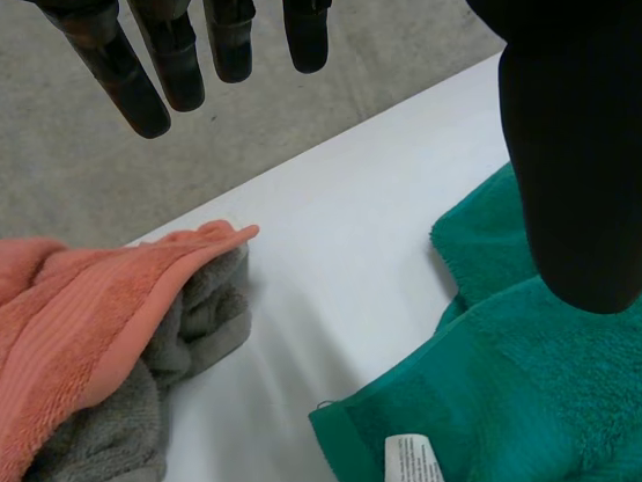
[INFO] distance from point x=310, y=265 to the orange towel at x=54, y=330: 207 mm
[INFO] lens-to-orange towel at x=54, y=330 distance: 253 mm
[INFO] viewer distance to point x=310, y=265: 402 mm
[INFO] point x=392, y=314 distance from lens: 312 mm
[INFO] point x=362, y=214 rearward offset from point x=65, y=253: 110 mm
